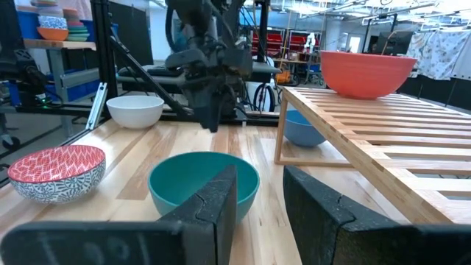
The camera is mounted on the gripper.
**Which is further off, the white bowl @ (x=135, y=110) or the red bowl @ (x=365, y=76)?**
The white bowl

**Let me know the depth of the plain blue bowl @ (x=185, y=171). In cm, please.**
37.5 cm

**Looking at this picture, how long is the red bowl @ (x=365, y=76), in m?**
0.123 m

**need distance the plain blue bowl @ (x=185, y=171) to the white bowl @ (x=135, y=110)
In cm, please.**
32.7 cm

